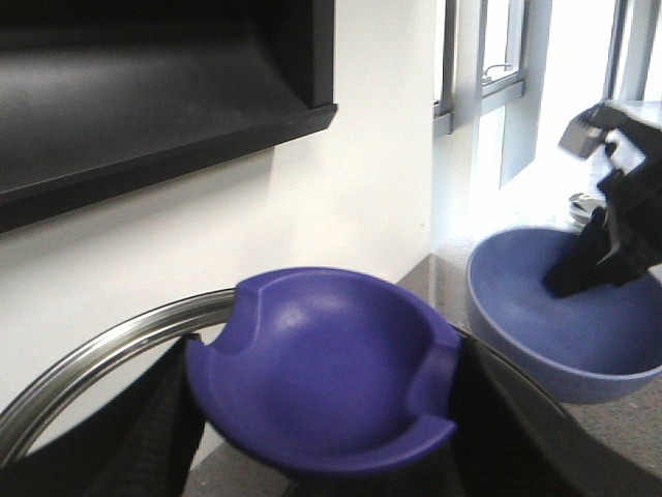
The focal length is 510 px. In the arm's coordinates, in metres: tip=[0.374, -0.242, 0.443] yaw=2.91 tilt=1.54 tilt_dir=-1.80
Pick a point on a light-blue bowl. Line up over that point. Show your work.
Light-blue bowl: pixel (590, 344)
Spot straight below the gripper: (329, 372)
Gap right in the picture ~ 0.192 m
Gap up in the picture ~ 0.247 m
Picture right, in the arm's axes = (cos(yaw), sin(yaw)) = (cos(2.91), sin(2.91)) = (-0.973, 0.230)
Picture up, in the arm's axes = (-sin(yaw), cos(yaw)) = (-0.230, -0.973)
Move = gap right * picture right + gap up * picture up = 0.192 * (-0.973, 0.230) + 0.247 * (-0.230, -0.973) = (-0.244, -0.196) m
Target = tip + move = (0.374, -0.242) + (-0.244, -0.196) = (0.130, -0.438) m
Length of the move = sqrt((-0.244)**2 + (-0.196)**2) = 0.313 m
Lined up before moving (within 0.02 m)? 0.313 >= 0.02, so no
